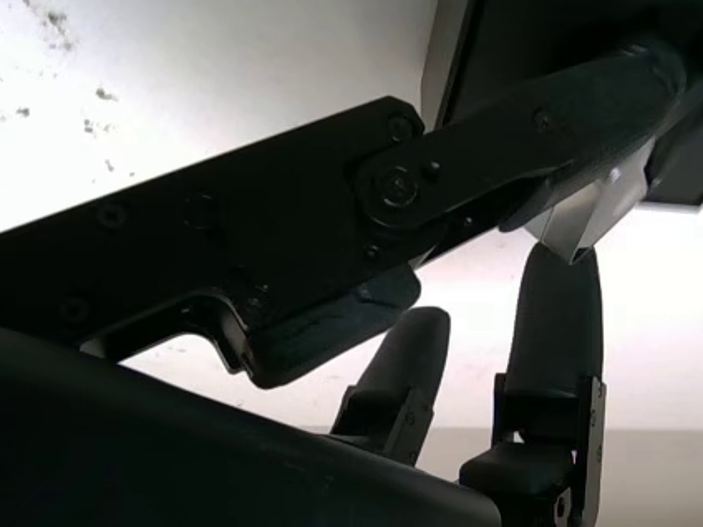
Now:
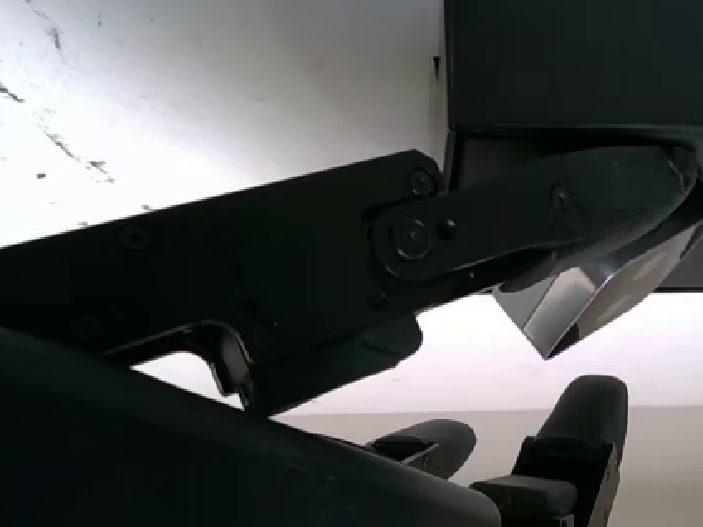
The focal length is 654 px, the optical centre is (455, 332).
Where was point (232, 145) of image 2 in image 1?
[217, 11]
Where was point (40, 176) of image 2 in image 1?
out of view
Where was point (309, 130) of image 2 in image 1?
out of view
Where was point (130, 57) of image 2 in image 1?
out of view
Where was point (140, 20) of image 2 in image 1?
out of view
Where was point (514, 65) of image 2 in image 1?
out of view
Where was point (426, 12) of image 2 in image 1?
out of view
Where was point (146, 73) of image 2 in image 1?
out of view
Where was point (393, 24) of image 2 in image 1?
out of view
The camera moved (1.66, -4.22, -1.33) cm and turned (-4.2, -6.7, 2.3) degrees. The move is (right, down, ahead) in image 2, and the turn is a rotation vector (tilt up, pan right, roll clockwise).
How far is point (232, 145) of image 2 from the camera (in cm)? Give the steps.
Same point in image 1: (217, 11)
Lens distortion: small
Without the rotation = (217, 11) rotated by (4.2, 6.7, -2.3) degrees = (280, -29)
Disparity in y = -29 - 145 = -174 px
Pixels from centre = -29 - 332 = -361 px
Depth = (focal length · move down - pixels from centre · move ahead) / disparity = (654 · (-4.22) - (-361) · (-1.33)) / (-174) = (-2759.88 - 480.13) / (-174) = -3240.01 / (-174) = 18.6 cm
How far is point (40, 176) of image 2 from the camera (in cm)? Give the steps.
Same point in image 1: out of view, so can't triangulate
Estimated depth ≈ 19.7 cm
